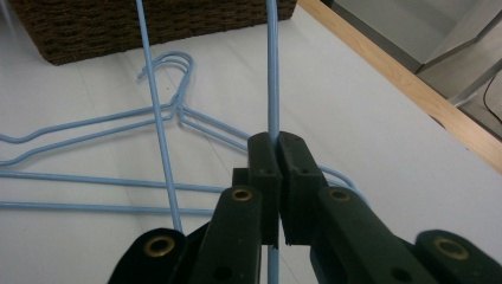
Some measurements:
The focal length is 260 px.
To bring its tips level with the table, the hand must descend 13.9 cm.
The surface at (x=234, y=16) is 2.2 cm above the table.
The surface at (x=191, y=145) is 0.0 cm above the table.
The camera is 23.2 cm above the table.
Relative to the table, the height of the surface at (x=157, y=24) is 2.8 cm.
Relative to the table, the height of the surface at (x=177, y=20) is 2.9 cm.
